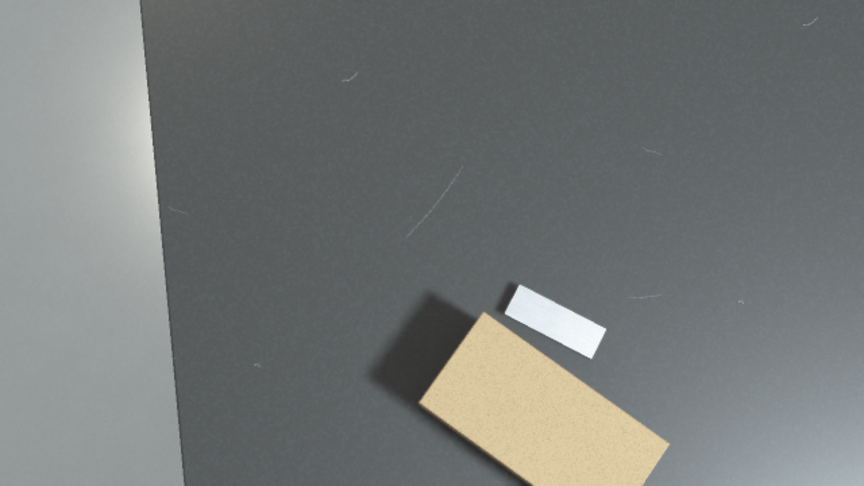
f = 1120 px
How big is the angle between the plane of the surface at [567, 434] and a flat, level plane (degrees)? ~0 deg
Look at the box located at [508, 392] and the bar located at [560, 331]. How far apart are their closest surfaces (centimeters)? ~1.4 centimetres
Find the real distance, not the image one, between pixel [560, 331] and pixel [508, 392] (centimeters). ~8.3 centimetres
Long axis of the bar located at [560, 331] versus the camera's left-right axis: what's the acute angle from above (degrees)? ~28 deg
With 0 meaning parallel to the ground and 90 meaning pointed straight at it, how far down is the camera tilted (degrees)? ~80 deg
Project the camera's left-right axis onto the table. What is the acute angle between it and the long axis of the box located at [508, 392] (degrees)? ~36 deg
